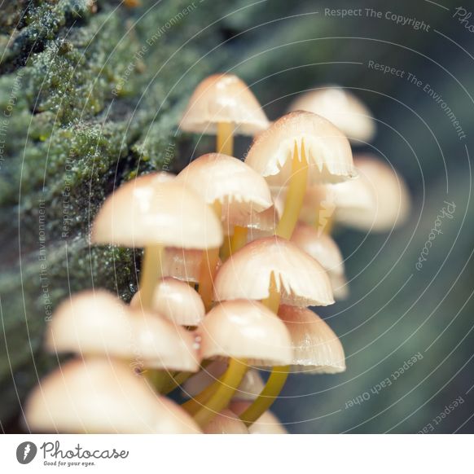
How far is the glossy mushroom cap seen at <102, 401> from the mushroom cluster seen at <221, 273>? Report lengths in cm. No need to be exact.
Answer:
Around 2 cm.
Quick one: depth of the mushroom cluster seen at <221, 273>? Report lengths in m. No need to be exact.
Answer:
Around 0.10 m.
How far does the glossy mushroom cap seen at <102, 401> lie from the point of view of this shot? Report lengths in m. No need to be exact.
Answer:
Around 0.09 m.
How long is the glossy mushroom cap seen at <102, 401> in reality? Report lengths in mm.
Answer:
Around 18 mm.
